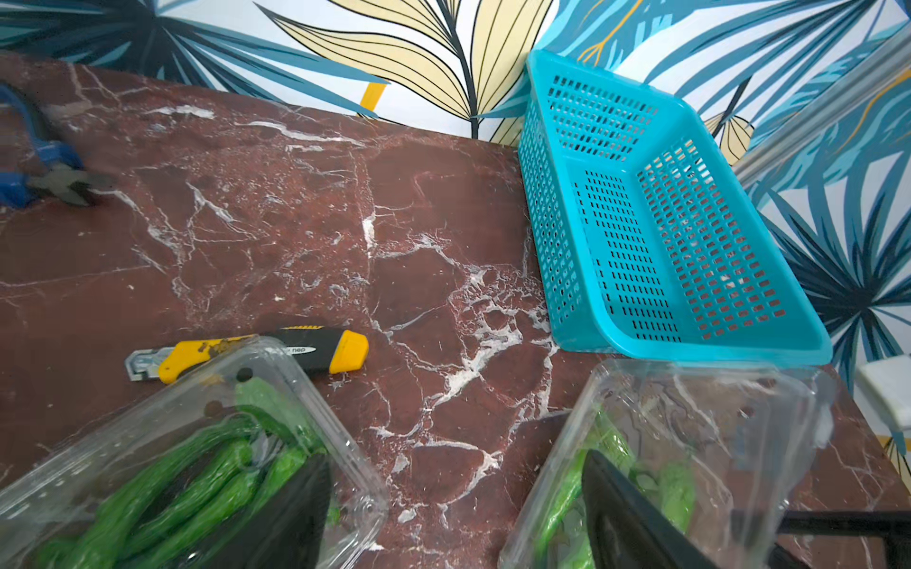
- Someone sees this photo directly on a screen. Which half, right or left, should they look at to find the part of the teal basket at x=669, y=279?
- Right.
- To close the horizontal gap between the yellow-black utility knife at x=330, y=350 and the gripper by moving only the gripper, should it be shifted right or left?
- Left.
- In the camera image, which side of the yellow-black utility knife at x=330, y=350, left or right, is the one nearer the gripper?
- Right.
